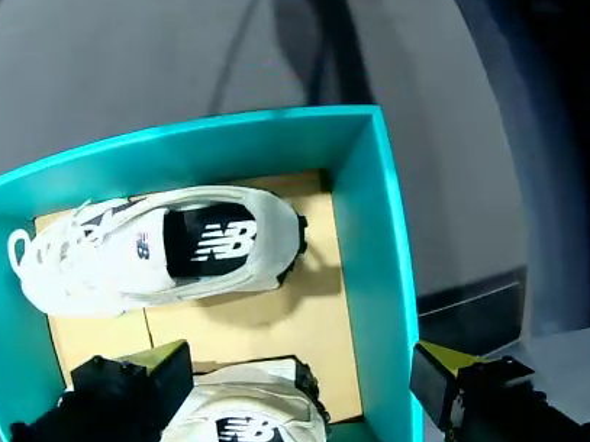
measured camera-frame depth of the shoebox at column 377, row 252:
8.2 in.
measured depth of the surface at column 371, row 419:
10.1 in.
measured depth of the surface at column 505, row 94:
50.7 in.
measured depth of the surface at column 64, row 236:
8.2 in.
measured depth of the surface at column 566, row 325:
48.5 in.
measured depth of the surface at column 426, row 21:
14.1 in.
